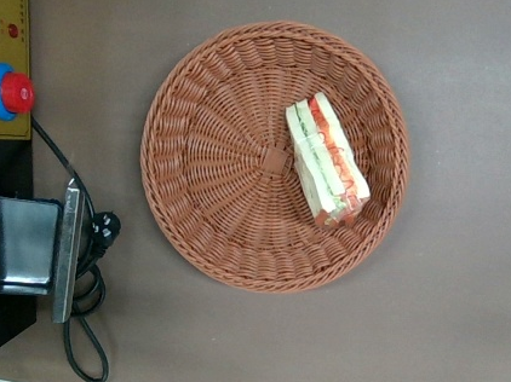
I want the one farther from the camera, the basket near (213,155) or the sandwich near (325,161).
the basket
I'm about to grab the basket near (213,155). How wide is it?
0.289 m
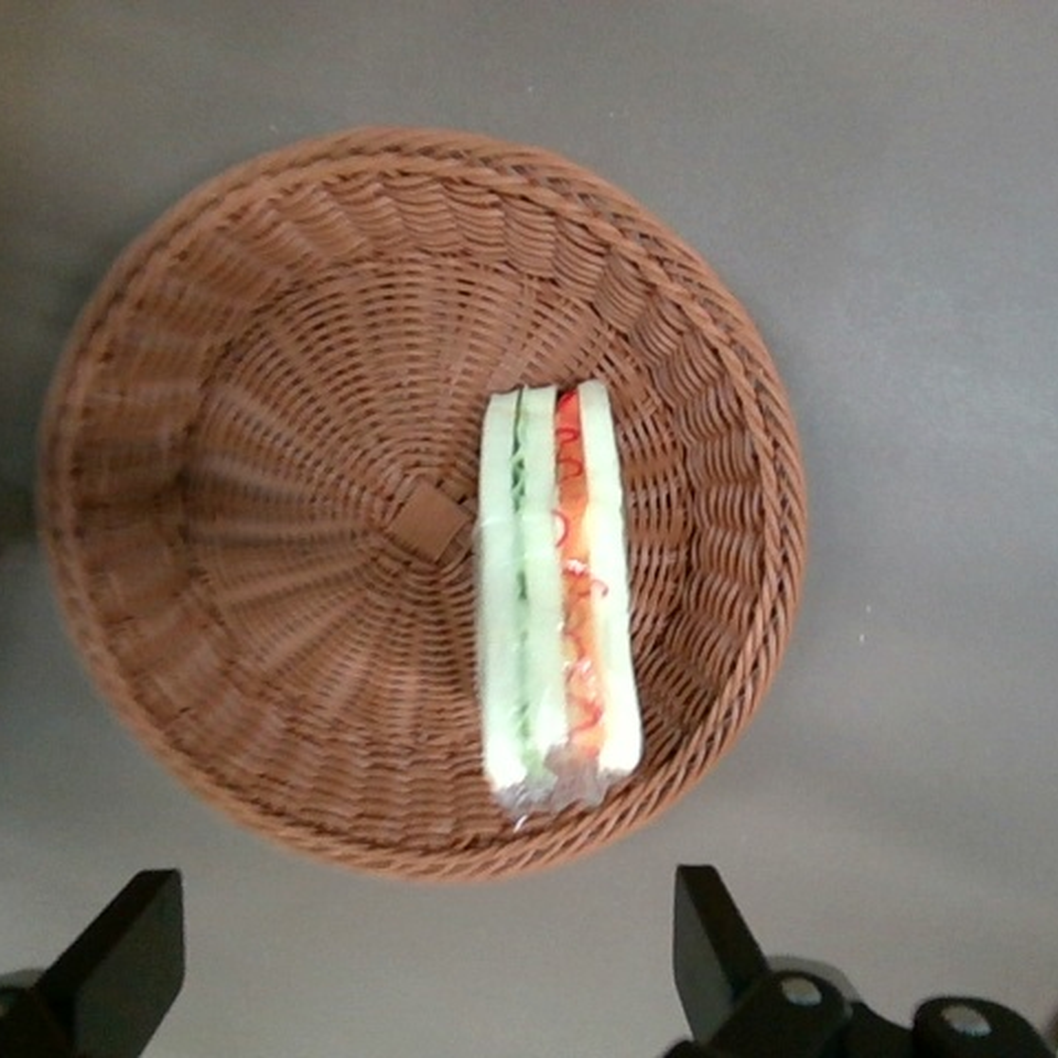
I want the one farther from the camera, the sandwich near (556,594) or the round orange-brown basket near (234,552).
the round orange-brown basket
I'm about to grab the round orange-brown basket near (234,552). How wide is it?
0.284 m
